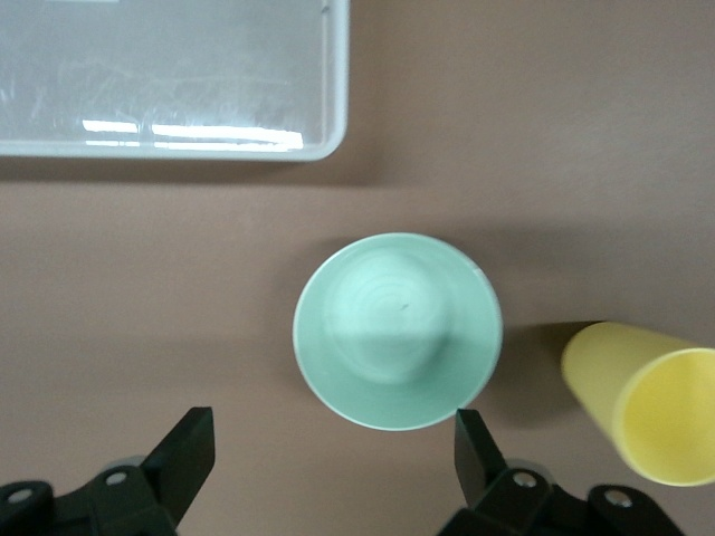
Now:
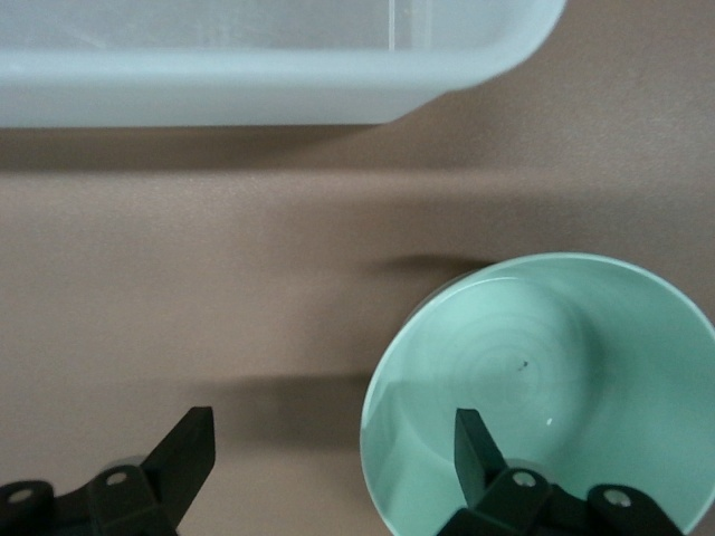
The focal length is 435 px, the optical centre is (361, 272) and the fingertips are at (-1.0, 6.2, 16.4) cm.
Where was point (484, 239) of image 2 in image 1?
[369, 227]
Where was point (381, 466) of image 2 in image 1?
[314, 367]
